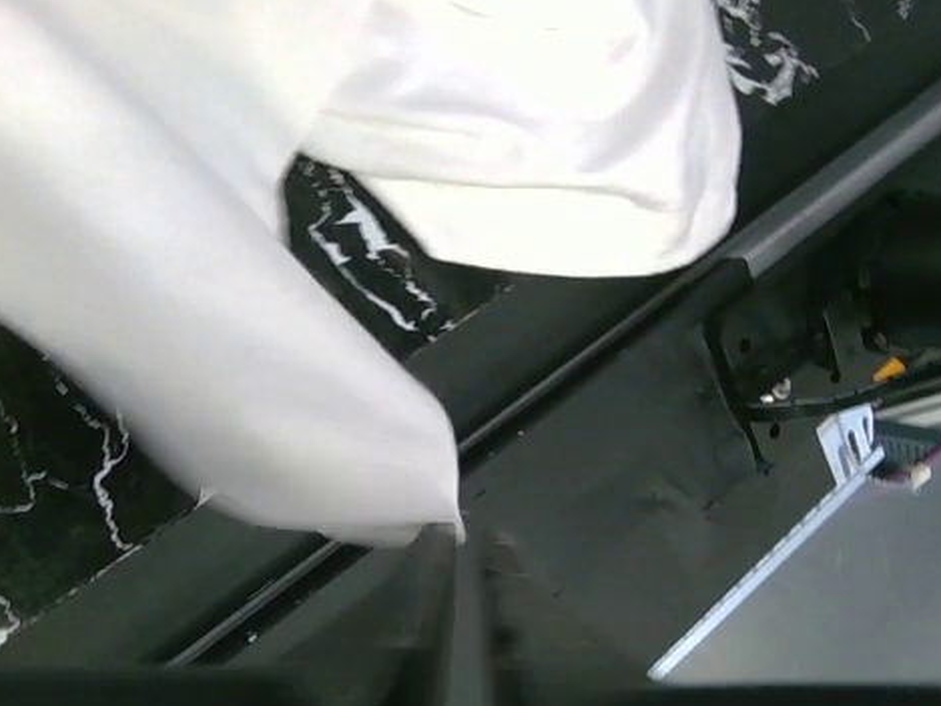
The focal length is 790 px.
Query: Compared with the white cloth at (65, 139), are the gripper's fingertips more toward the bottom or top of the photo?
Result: bottom
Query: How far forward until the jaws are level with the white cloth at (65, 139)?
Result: 7.6 centimetres
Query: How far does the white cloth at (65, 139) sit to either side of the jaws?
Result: 8.6 centimetres to the left
